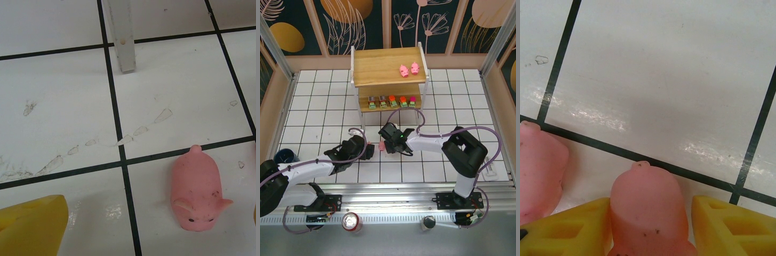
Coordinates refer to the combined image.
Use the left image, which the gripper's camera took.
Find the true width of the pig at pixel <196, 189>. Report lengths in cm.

3.2 cm

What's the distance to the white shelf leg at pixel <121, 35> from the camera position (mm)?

129 mm

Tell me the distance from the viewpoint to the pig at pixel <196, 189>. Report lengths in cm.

11.9 cm

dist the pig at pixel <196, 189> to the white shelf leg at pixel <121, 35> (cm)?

10.2 cm

